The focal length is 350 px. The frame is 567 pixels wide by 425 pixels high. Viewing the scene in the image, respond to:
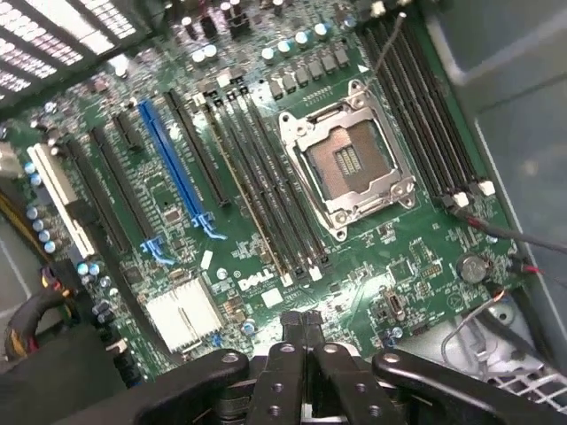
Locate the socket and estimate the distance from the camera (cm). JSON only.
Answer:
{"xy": [347, 161], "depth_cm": 25.7}

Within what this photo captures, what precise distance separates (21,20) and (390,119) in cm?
23.4

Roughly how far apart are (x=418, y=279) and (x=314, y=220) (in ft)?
0.30

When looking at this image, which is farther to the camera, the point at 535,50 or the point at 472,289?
the point at 472,289

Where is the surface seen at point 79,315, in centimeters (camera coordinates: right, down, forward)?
(-14.2, 6.9, 24.1)

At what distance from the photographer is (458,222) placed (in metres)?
0.26

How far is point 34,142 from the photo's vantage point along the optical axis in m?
0.26

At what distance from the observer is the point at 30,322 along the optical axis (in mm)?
198

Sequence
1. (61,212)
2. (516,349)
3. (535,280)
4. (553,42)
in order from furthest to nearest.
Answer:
(516,349) > (535,280) > (61,212) > (553,42)

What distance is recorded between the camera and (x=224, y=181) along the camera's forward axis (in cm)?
25.9

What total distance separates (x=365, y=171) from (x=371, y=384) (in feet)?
0.63

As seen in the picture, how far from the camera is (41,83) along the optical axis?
0.24 metres

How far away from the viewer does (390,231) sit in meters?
0.26

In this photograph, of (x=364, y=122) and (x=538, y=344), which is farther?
(x=538, y=344)

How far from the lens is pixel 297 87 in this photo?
0.832 ft

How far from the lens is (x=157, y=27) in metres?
0.25

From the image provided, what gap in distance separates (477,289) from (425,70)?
170 millimetres

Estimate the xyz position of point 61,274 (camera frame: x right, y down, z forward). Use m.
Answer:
(-0.156, 0.040, 0.244)
